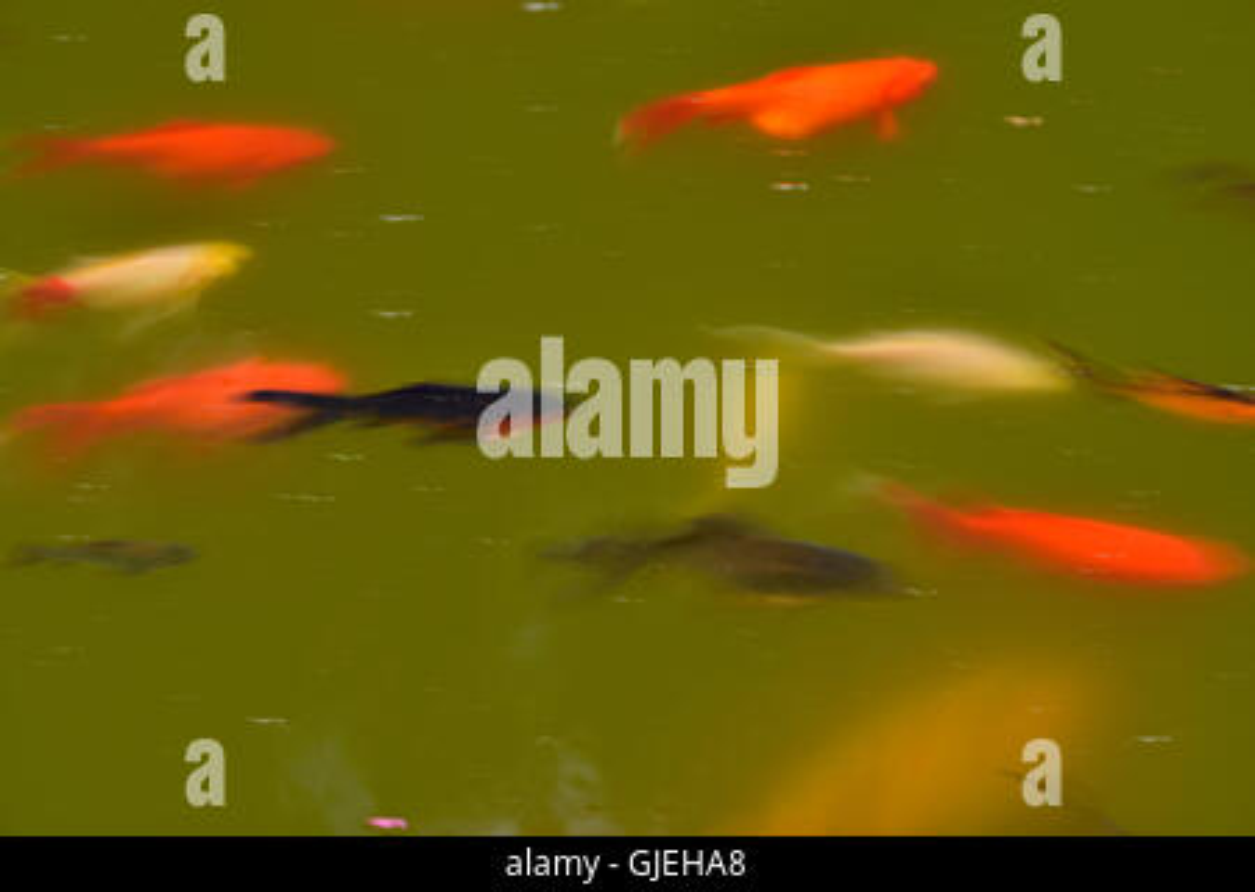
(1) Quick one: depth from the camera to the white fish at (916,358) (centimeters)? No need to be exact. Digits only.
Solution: 136
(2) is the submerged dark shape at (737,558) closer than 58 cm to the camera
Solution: no
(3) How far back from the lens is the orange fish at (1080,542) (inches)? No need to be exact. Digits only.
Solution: 52
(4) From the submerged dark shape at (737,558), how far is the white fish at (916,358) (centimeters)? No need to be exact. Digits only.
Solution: 17
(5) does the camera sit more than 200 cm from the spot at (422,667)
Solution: no
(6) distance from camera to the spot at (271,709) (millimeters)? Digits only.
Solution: 1331
